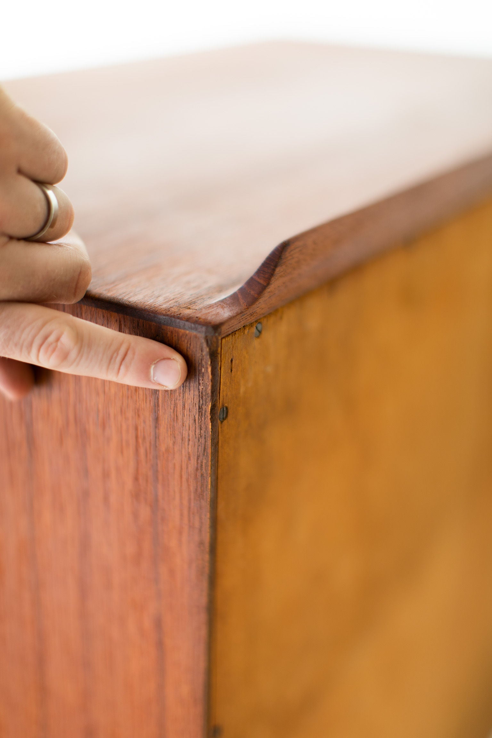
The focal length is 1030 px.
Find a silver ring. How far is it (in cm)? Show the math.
Pixel: (50, 210)
Edge pixels: (37, 240), (51, 185)
Apparent span = sqrt((51 - 37)**2 + (240 - 185)**2) = 57 px
Physical span ~ 1.9 cm
Distance = focal length * physical span / apparent span = 1030 * 1.9 / 57 = 34.3 cm
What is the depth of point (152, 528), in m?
0.40
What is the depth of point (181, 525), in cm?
39.0
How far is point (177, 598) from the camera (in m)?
0.40
